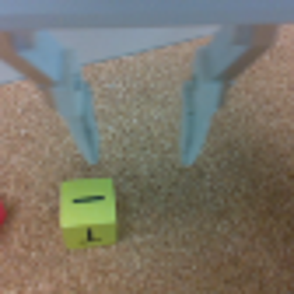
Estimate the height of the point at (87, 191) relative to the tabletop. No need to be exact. ~4 centimetres
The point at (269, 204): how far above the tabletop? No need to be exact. ~0 centimetres
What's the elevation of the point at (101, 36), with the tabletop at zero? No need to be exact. ~2 centimetres
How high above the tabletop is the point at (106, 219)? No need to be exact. ~3 centimetres
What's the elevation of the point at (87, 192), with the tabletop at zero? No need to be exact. ~4 centimetres
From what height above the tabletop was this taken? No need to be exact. ~25 centimetres
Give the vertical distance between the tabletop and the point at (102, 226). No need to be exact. ~3 centimetres
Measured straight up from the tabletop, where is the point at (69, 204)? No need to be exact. ~4 centimetres
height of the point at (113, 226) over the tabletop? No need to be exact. ~3 centimetres
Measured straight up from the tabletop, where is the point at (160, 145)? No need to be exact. ~0 centimetres
